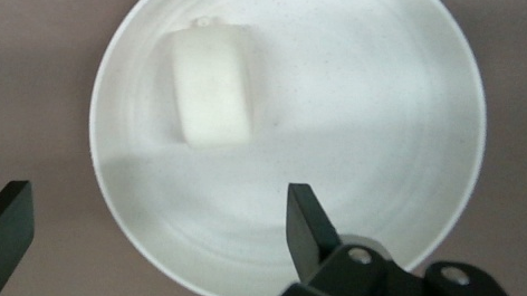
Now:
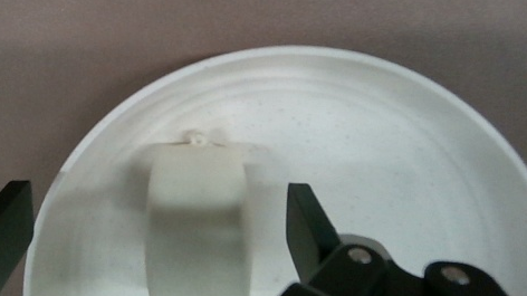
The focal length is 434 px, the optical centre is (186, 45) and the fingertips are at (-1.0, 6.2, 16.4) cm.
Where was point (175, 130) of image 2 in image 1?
[187, 19]
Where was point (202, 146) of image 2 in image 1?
[207, 27]
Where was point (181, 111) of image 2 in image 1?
[191, 2]
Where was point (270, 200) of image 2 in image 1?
[264, 64]
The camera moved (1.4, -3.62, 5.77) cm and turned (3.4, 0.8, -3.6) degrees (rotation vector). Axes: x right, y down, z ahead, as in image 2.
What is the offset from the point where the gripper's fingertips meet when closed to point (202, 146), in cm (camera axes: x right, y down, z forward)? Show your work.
Match in image 1: (207, 27)
Lens distortion: small
Corrected for the turn = (207, 27) rotated by (-3.4, -0.8, 3.6) degrees = (201, 54)
Parallax in y = 54 - 146 = -92 px
Pixels from centre = 54 - 45 = 9 px
Depth = (focal length · move down - pixels from centre · move ahead) / parallax = (434 · (-3.62) - 9 · 5.77) / (-92) = (-1571.08 - 51.93) / (-92) = -1623.01 / (-92) = 17.6 cm
Right of the camera = (x - centre x) · depth / focal length = (202 - 186) · 17.6 / 434 = 0.6 cm
Down from the camera = (y - centre y) · depth / focal length = (146 - 45) · 17.6 / 434 = 4.1 cm
Offset = (right, down, depth) - fingertips = (0.6, 4.1, 17.6) - (-1.0, 6.2, 16.4) = (1.6, -2.1, 1.2) cm
Would closing now pinch that exact spot? no
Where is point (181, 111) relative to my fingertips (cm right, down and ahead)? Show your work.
Match in image 1: (191, 2)
Lens distortion: small
Corrected for the turn = (191, 2) rotated by (-3.4, -0.8, 3.6) degrees = (187, 28)
Parallax in y = 28 - 111 = -83 px
Pixels from centre = 28 - 45 = -17 px
Depth = (focal length · move down - pixels from centre · move ahead) / parallax = (434 · (-3.62) - (-17) · 5.77) / (-83) = (-1571.08 - (-98.09)) / (-83) = -1472.99 / (-83) = 17.7 cm
Right of the camera = (x - centre x) · depth / focal length = (181 - 186) · 17.7 / 434 = -0.2 cm
Down from the camera = (y - centre y) · depth / focal length = (111 - 45) · 17.7 / 434 = 2.7 cm
Offset = (right, down, depth) - fingertips = (-0.2, 2.7, 17.7) - (-1.0, 6.2, 16.4) = (0.8, -3.5, 1.3) cm
Would closing now pinch that exact spot? no
